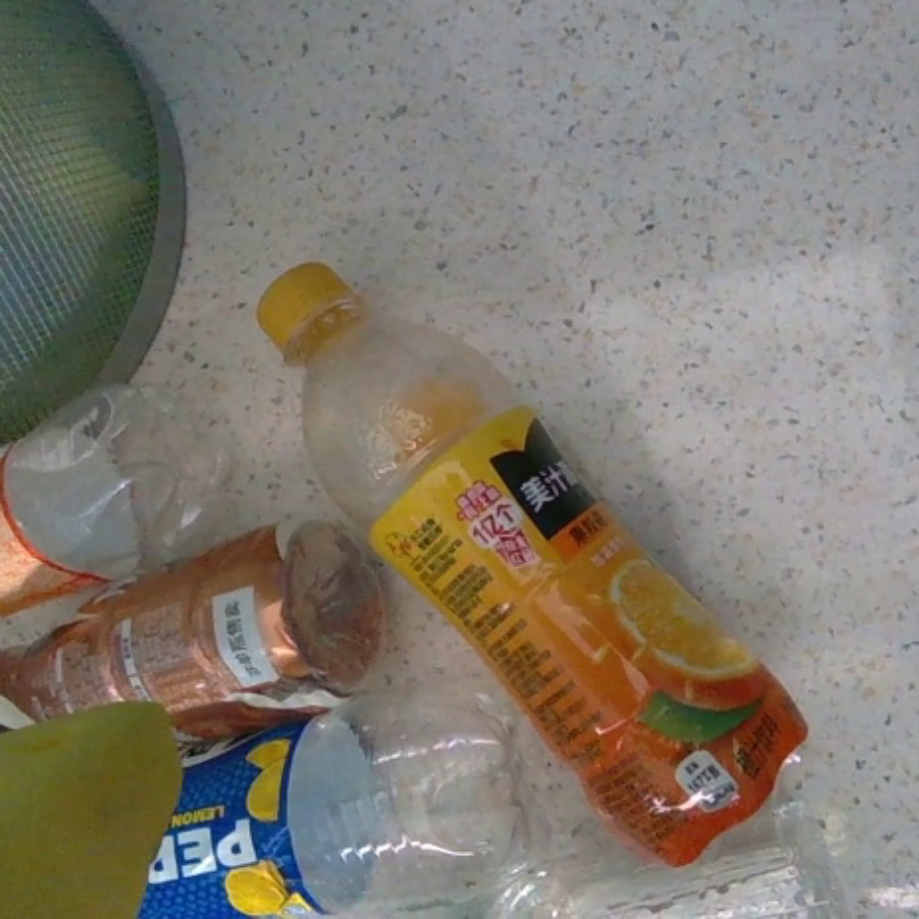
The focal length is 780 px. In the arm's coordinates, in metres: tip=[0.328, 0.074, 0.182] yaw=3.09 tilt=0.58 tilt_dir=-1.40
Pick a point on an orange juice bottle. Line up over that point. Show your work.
Orange juice bottle: at (563, 624)
Where the gripper would land: (614, 628)
Offset right in the image ≈ -0.014 m
Offset up in the image ≈ 0.000 m
Image right, in the arm's axes = (cos(yaw), sin(yaw)) = (cos(3.09), sin(3.09)) = (-0.999, 0.052)
Image up, in the arm's axes = (-sin(yaw), cos(yaw)) = (-0.052, -0.999)
Move = offset right · image right + offset up · image up = -0.014 · (-0.999, 0.052) + 0.000 · (-0.052, -0.999) = (0.014, -0.001) m
Goal = tip + move = (0.328, 0.074) + (0.014, -0.001) = (0.342, 0.073) m
Length of the move = √(0.014² + (-0.001)²) = 0.014 m
Lined up to begin with (within 0.02 m)? 0.014 < 0.02, so yes
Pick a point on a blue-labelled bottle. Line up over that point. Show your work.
Blue-labelled bottle: at (236, 840)
Where the gripper would land: (614, 628)
Offset right in the image ≈ -0.106 m
Offset up in the image ≈ -0.061 m
Image right, in the arm's axes = (cos(yaw), sin(yaw)) = (cos(3.09), sin(3.09)) = (-0.999, 0.052)
Image up, in the arm's axes = (-sin(yaw), cos(yaw)) = (-0.052, -0.999)
Move = offset right · image right + offset up · image up = -0.106 · (-0.999, 0.052) + (-0.061) · (-0.052, -0.999) = (0.109, 0.055) m
Goal = tip + move = (0.328, 0.074) + (0.109, 0.055) = (0.437, 0.129) m
Length of the move = √(0.109² + 0.055²) = 0.122 m
Lined up to begin with (within 0.02 m)? 0.122 ≥ 0.02, so no
